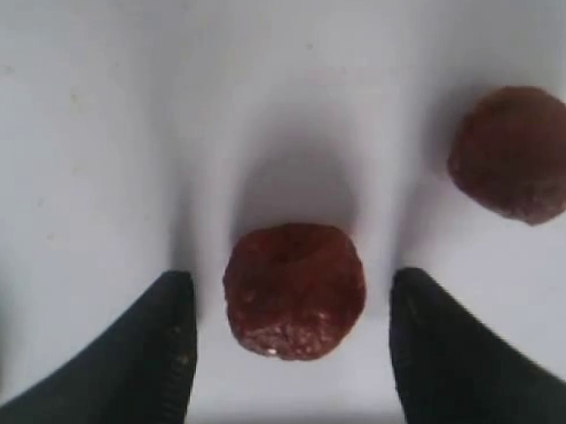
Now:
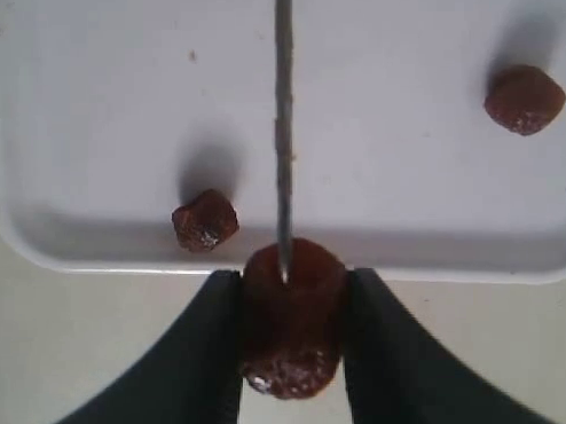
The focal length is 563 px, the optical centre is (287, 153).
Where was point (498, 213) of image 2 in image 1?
hidden
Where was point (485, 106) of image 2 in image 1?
[450, 172]
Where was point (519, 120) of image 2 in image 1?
[520, 197]
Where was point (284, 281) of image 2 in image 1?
moved
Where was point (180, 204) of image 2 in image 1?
out of view
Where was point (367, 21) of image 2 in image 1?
[204, 27]
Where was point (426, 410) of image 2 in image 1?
on the gripper
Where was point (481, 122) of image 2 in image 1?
[450, 201]
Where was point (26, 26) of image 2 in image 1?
out of view
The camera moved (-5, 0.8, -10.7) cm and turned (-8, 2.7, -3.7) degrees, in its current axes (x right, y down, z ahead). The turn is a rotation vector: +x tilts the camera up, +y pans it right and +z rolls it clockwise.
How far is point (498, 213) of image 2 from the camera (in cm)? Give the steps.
Match in image 1: hidden, so can't triangulate
Estimated depth ≈ 25.0 cm
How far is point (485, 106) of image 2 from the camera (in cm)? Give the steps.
Match in image 1: (450, 172)
Lens distortion: small
With the camera's turn undone = (450, 172) rotated by (8, -2.7, 3.7) degrees = (423, 103)
Parallax in x = 423 − 485 = -62 px
Pixels from centre = 423 − 287 = 136 px
Depth = (focal length × move right − pixels from centre × move ahead) ÷ parallax = (563 × (-5) − 136 × (-10.7)) ÷ (-62) = (-2815 − (-1455.2)) ÷ (-62) = -1359.8 ÷ (-62) = 21.9 cm
